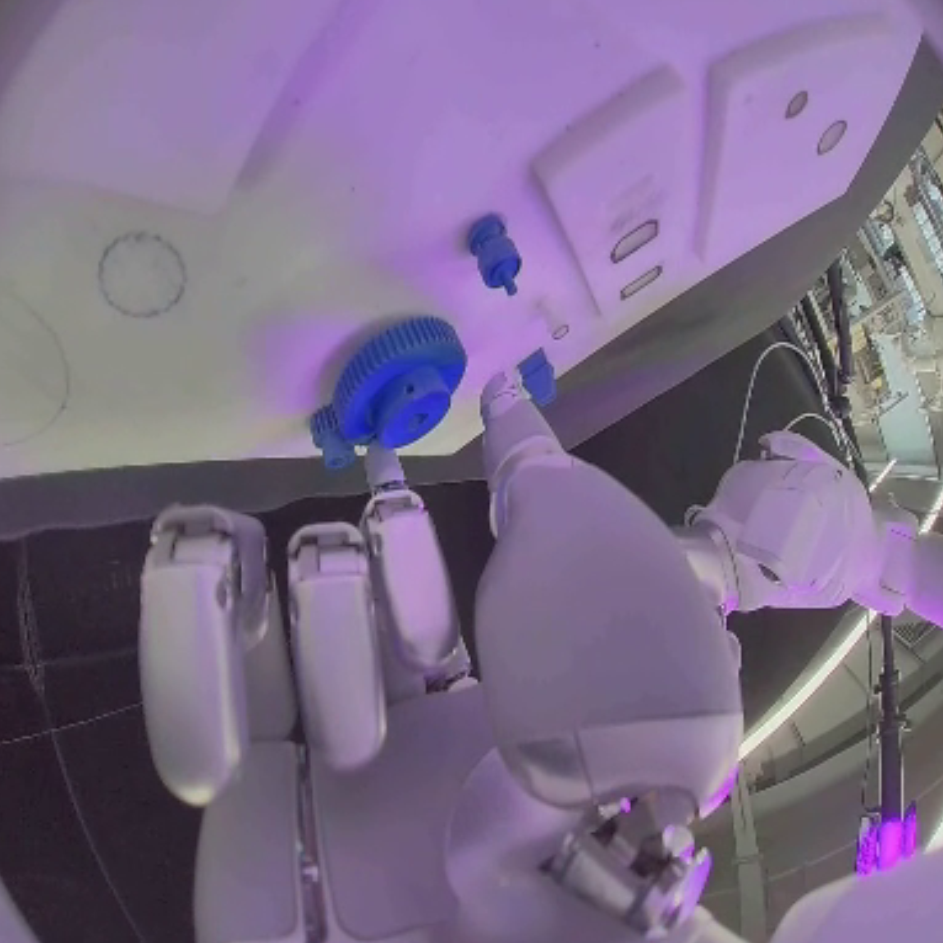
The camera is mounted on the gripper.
Q1. Width of the gear please. Reply in plain English.
A1. Somewhere near 0.042 m.

Q2. How far off is the gear from whoever took this picture? Reply in plain English.
A2. The depth is 0.127 m.

Q3. What's the depth to the small blue peg? Reply in plain English.
A3. 0.096 m from the camera.

Q4. The small blue peg and the gear: distance? Reply in plain English.
A4. I get 0.056 m.

